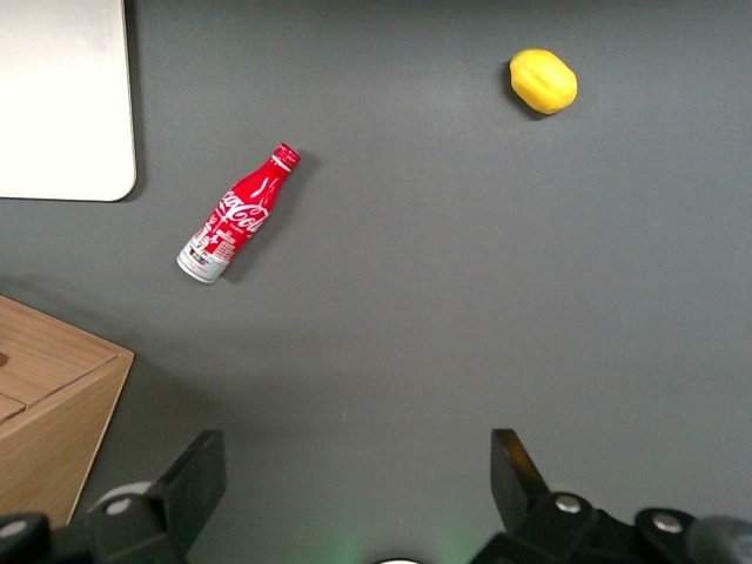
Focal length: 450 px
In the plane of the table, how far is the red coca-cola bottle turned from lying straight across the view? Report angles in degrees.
About 49°
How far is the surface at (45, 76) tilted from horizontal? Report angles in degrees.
About 0°
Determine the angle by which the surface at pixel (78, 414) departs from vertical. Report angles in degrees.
About 0°
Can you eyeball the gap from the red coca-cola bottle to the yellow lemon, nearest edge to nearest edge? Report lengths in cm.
About 25.1 centimetres
